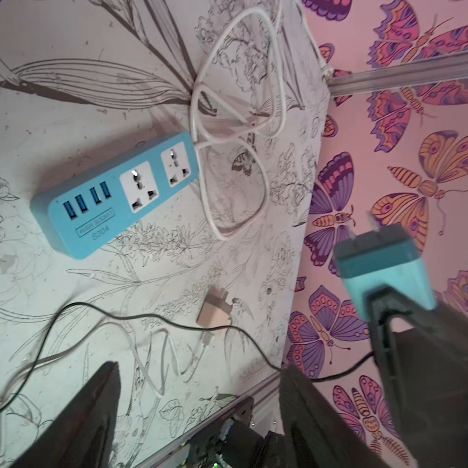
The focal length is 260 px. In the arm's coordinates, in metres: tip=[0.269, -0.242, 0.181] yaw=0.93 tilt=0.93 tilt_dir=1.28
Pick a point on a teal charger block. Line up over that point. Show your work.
Teal charger block: pixel (379, 259)
Going straight down, the gripper lands at: (25, 273)
Error right in the image ≈ 0.107 m
Error up in the image ≈ 0.024 m
Image right, in the arm's axes = (cos(yaw), sin(yaw)) = (cos(0.93), sin(0.93)) = (0.598, 0.802)
Image up, in the arm's axes = (-sin(yaw), cos(yaw)) = (-0.802, 0.598)
Move = error right × image right + error up × image up = 0.107 × (0.598, 0.802) + 0.024 × (-0.802, 0.598) = (0.045, 0.100) m
Target = tip + move = (0.269, -0.242) + (0.045, 0.100) = (0.314, -0.142) m
Length of the move = √(0.045² + 0.100²) = 0.110 m
Lined up before the move (within 0.02 m)? 0.110 ≥ 0.02, so no
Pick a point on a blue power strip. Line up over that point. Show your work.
Blue power strip: pixel (90, 208)
Going straight down, the gripper lands at: (25, 273)
Error right in the image ≈ 0.038 m
Error up in the image ≈ 0.044 m
Image right, in the arm's axes = (cos(yaw), sin(yaw)) = (cos(0.93), sin(0.93)) = (0.598, 0.802)
Image up, in the arm's axes = (-sin(yaw), cos(yaw)) = (-0.802, 0.598)
Move = error right × image right + error up × image up = 0.038 × (0.598, 0.802) + 0.044 × (-0.802, 0.598) = (-0.013, 0.057) m
Target = tip + move = (0.269, -0.242) + (-0.013, 0.057) = (0.256, -0.185) m
Length of the move = √((-0.013)² + 0.057²) = 0.058 m
Lined up before the move (within 0.02 m)? 0.058 ≥ 0.02, so no
